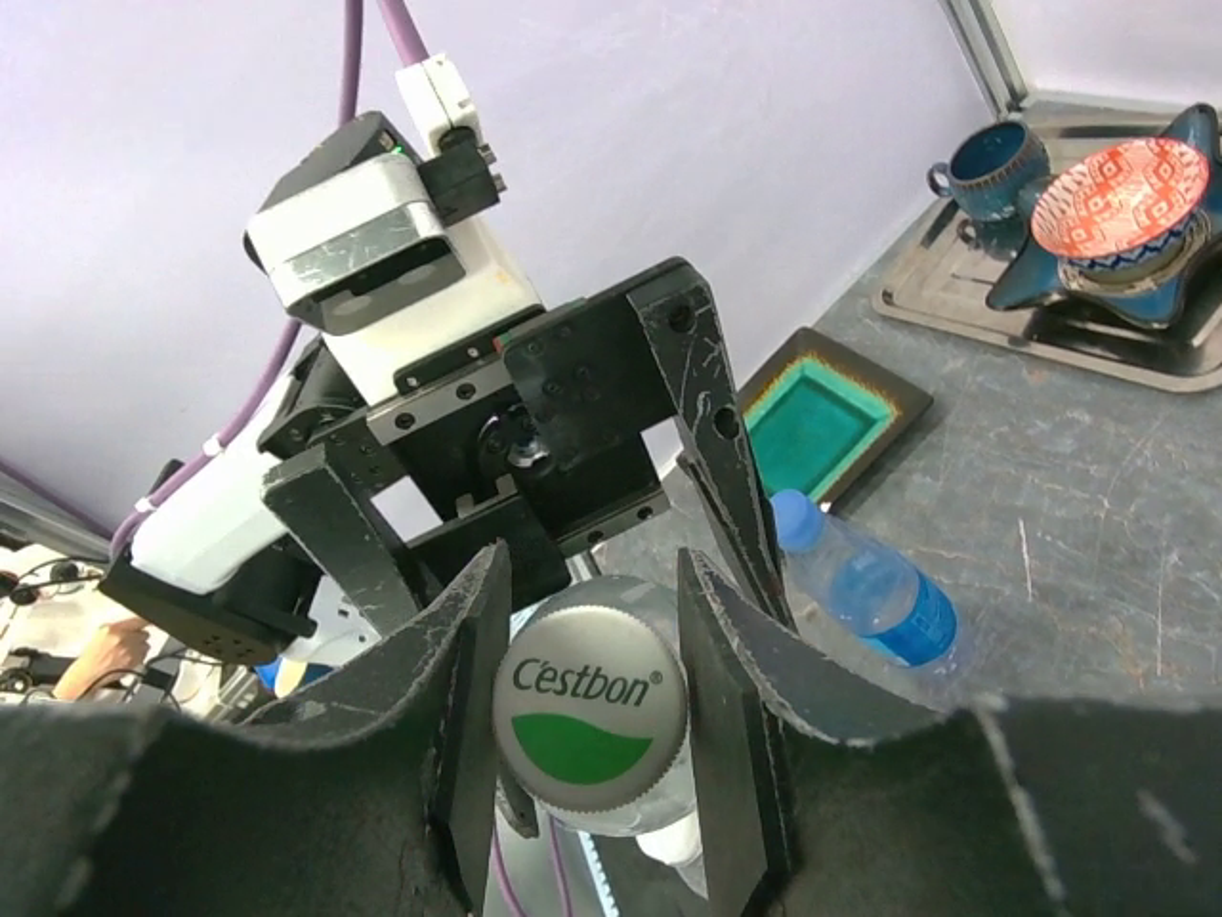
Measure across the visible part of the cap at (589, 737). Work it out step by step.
Real span ~ 3.1 cm
Opposite edges: (589, 606), (589, 810)
Span in the image = 810 - 606 = 204 px
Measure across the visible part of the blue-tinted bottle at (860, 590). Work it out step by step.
Real span ~ 5.6 cm
Opposite edges: (838, 619), (892, 550)
Span in the image = sqrt((892 - 838)**2 + (619 - 550)**2) = 88 px
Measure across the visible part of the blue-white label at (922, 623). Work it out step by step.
Real span ~ 5.3 cm
Opposite edges: (894, 656), (946, 597)
Span in the image = sqrt((946 - 894)**2 + (656 - 597)**2) = 79 px
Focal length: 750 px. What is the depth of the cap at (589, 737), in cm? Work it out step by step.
Depth = focal length * real span / span in the image = 750 * 3.1 / 204 = 11.4 cm
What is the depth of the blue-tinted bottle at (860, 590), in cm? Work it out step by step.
Depth = focal length * real span / span in the image = 750 * 5.6 / 88 = 47.7 cm
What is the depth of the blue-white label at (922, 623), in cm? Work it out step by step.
Depth = focal length * real span / span in the image = 750 * 5.3 / 79 = 50.3 cm
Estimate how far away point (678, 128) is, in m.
0.756
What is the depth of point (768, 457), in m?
0.768
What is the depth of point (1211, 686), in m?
0.439
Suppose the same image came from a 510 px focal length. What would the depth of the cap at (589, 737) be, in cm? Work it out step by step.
Depth = focal length * real span / span in the image = 510 * 3.1 / 204 = 7.8 cm
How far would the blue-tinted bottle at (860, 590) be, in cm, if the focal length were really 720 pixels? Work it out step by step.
Depth = focal length * real span / span in the image = 720 * 5.6 / 88 = 45.8 cm
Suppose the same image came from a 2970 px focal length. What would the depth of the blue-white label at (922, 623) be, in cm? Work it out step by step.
Depth = focal length * real span / span in the image = 2970 * 5.3 / 79 = 199.3 cm
